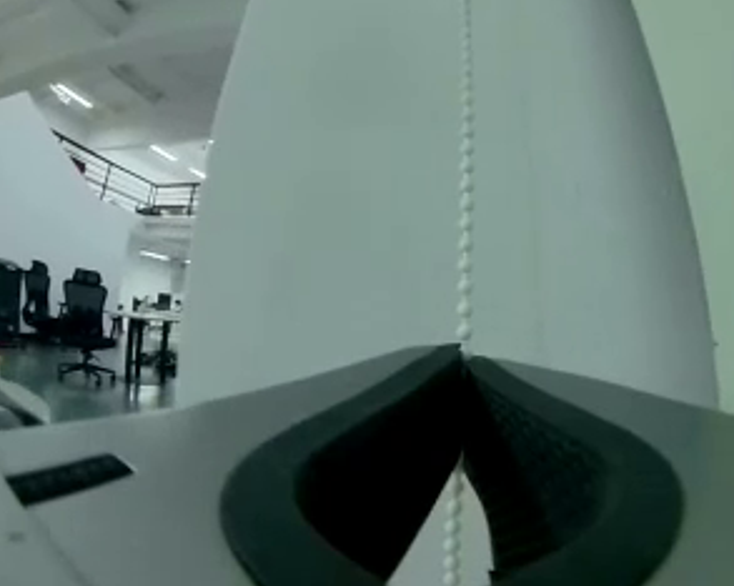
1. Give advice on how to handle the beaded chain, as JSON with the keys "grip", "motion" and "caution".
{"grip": "pinch the chain firmly between the fingertips", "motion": "pull slowly and steadily along its length", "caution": "avoid jerking or pulling hard sideways"}
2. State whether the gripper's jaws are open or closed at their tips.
Closed at the tips
3. How far into the scene is the surface at column 226, row 381, counting from the camera in inches? Answer in a sentence.
I'd say 7.1 inches.
4. Please report how much more distance separates the camera from the surface at column 494, row 346 than from the surface at column 349, row 401. Report lengths in inches. Tell me briefly.
Looks like 2.2 inches.
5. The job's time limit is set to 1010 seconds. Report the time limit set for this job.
1010 seconds
6. Can you tell if the surface at column 444, row 41 is more than 11 inches away from the camera? Reply YES or NO.
NO
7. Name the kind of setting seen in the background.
An indoor office
8. Which has the larger depth value, the surface at column 695, row 319 or the white wall at pixel column 346, row 179? Answer in a sentence.
That's the white wall at pixel column 346, row 179.
